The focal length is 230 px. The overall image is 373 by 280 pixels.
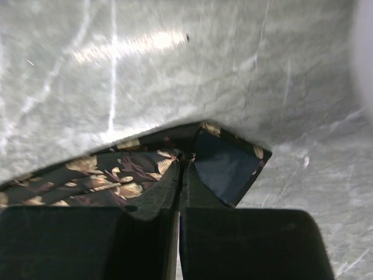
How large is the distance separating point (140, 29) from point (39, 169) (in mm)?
172

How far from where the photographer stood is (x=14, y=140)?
0.218 m

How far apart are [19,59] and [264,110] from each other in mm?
195

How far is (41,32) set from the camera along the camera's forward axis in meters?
0.169

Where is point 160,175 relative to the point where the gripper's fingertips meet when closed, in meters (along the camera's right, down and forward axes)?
(-0.020, 0.013, 0.044)

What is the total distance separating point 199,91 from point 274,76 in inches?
2.03

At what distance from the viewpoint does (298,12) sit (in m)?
0.134

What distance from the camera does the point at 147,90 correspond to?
172 millimetres

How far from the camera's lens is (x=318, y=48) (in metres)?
0.140

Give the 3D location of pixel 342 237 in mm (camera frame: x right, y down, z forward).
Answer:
(128, 83, 191)

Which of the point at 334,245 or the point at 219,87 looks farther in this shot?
the point at 334,245

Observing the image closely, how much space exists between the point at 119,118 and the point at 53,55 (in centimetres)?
6.8

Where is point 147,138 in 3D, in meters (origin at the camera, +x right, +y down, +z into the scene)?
(-0.035, 0.000, 0.187)

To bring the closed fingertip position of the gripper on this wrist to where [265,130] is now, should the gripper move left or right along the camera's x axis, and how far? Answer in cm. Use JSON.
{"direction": "right", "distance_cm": 6.0}

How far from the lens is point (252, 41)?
145mm

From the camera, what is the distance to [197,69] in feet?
0.520

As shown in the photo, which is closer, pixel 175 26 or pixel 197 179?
pixel 197 179

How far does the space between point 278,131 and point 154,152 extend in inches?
3.82

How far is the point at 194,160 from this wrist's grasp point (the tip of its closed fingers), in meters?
0.031

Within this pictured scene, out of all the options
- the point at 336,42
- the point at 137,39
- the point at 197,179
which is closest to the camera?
the point at 197,179

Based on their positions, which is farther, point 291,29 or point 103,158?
point 103,158

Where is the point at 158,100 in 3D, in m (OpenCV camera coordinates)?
(-0.024, -0.029, 0.173)

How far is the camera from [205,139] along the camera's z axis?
0.174 meters

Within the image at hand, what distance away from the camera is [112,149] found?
0.199m

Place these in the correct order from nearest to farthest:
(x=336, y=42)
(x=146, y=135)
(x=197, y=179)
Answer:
(x=197, y=179), (x=336, y=42), (x=146, y=135)

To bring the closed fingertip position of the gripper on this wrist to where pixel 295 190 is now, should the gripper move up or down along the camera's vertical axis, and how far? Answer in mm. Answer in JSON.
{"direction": "down", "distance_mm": 23}
